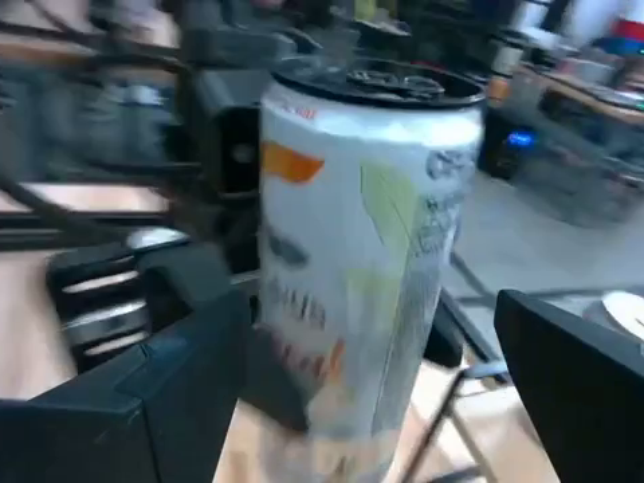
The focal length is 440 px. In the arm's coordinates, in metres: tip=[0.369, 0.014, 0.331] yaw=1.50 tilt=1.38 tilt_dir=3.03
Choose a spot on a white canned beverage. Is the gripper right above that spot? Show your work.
White canned beverage: pixel (370, 129)
Going straight down, the gripper lands at: (386, 311)
Gap right in the image ≈ -0.013 m
Gap up in the image ≈ 0.004 m
Image right, in the arm's axes = (cos(yaw), sin(yaw)) = (cos(1.50), sin(1.50)) = (0.071, 0.997)
Image up, in the arm's axes = (-sin(yaw), cos(yaw)) = (-0.997, 0.071)
Move = gap right × image right + gap up × image up = -0.013 × (0.071, 0.997) + 0.004 × (-0.997, 0.071) = (-0.005, -0.013) m
Goal = tip + move = (0.369, 0.014) + (-0.005, -0.013) = (0.364, 0.001) m
Length of the move = √((-0.005)² + (-0.013)²) = 0.014 m
Lined up (within 0.02 m)? 0.014 < 0.02, so yes
